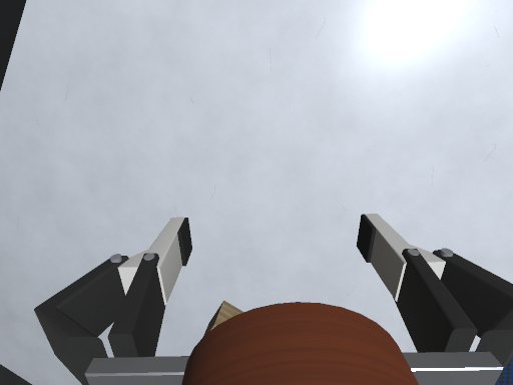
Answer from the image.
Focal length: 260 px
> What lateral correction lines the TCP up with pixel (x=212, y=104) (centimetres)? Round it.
Left: 5 centimetres.
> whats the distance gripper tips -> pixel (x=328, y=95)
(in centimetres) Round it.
14 centimetres.
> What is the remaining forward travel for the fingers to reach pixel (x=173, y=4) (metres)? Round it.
0.14 metres.
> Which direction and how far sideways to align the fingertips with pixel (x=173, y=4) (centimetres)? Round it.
Left: 8 centimetres.
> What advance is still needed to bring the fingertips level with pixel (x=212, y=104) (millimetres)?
123 millimetres.
